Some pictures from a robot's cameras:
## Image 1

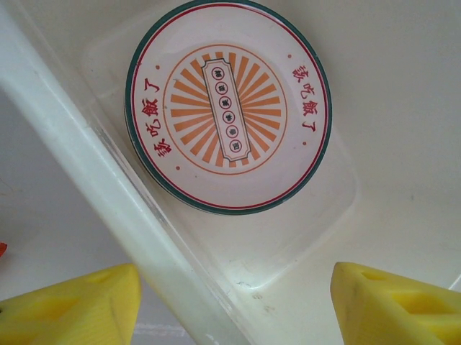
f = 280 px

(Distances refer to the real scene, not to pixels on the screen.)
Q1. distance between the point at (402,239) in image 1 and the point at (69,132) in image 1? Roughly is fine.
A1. 0.28 meters

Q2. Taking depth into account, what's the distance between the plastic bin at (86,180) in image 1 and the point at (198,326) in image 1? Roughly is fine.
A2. 0.06 meters

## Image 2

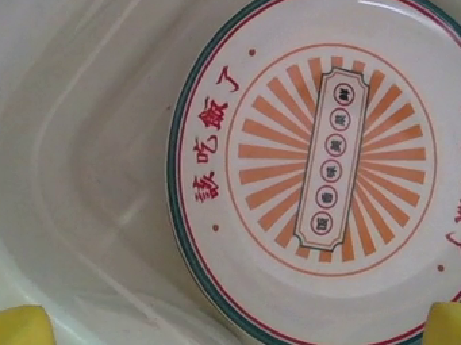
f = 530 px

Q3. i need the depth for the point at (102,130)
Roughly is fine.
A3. 0.27 meters

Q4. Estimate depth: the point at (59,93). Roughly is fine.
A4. 0.26 meters

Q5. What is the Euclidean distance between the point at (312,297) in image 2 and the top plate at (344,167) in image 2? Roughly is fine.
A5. 0.06 meters

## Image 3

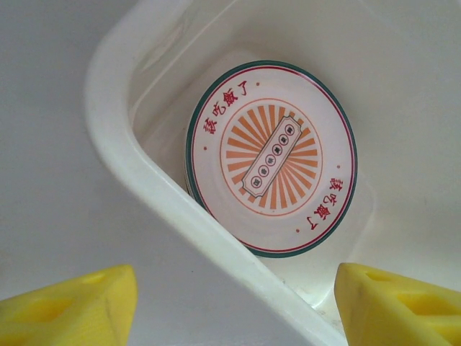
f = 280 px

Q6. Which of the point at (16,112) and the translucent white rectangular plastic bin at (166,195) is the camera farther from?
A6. the point at (16,112)

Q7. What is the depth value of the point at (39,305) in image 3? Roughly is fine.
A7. 0.07 meters

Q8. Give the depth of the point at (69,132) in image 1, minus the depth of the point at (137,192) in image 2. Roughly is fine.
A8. -0.19 meters

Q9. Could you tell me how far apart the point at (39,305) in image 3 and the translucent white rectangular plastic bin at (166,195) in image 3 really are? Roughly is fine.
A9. 0.05 meters

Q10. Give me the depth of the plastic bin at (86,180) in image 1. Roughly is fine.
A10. 0.08 meters

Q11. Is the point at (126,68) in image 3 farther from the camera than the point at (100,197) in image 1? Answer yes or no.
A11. yes

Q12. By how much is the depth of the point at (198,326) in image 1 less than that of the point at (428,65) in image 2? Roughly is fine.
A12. 0.17 meters

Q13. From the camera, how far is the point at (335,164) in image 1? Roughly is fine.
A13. 0.31 meters

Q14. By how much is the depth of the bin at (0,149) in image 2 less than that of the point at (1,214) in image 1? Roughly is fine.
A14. 0.12 meters

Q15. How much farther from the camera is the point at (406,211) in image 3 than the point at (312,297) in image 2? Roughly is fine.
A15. 0.10 meters

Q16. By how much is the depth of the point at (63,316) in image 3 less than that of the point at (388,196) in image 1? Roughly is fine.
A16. 0.23 meters

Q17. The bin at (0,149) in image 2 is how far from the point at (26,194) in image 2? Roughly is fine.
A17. 0.17 meters

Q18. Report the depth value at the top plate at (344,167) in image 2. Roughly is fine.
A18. 0.26 meters

